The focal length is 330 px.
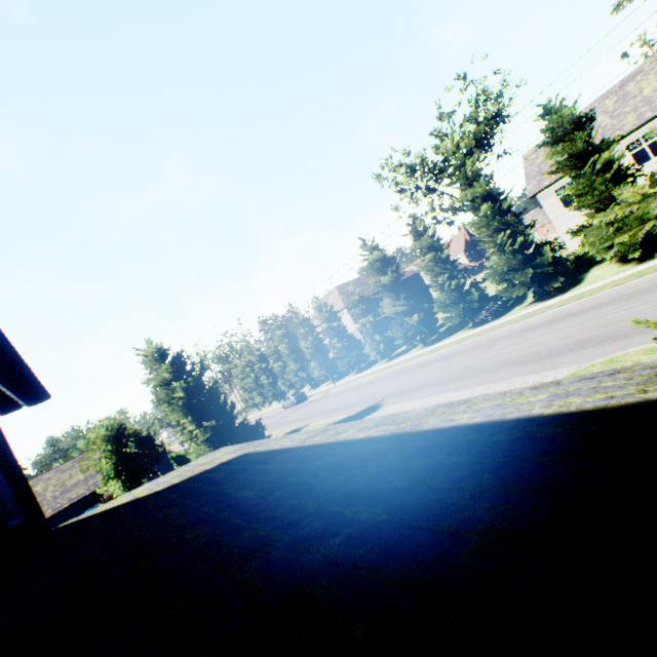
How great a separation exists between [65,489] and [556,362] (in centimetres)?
4601

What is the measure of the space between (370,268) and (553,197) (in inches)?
664

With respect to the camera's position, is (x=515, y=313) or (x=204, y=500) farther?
(x=515, y=313)

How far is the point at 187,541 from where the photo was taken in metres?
2.72

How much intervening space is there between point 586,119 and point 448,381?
55.0 feet

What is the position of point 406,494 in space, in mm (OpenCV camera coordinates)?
(479, 1025, 2031)

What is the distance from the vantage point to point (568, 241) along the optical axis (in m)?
29.0

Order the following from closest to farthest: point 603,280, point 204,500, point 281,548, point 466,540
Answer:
point 466,540 → point 281,548 → point 204,500 → point 603,280

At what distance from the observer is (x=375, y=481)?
2469mm

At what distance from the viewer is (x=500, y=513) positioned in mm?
1443

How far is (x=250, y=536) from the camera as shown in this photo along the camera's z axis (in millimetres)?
2293

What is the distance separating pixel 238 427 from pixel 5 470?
45.9 ft

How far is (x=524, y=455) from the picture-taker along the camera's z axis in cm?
196

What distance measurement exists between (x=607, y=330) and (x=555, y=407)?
41.9 ft

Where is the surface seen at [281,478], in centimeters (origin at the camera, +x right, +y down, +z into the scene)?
(-53, 172, 376)

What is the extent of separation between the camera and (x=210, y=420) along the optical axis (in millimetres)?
19156

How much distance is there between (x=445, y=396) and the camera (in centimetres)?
1467

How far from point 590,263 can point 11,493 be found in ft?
96.5

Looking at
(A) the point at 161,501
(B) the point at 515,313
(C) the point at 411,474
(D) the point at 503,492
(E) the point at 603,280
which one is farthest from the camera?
(B) the point at 515,313

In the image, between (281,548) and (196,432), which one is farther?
(196,432)

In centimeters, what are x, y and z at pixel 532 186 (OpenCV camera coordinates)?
(1855, -1294, 2991)

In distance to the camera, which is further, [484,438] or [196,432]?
[196,432]

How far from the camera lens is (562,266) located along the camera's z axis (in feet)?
71.5
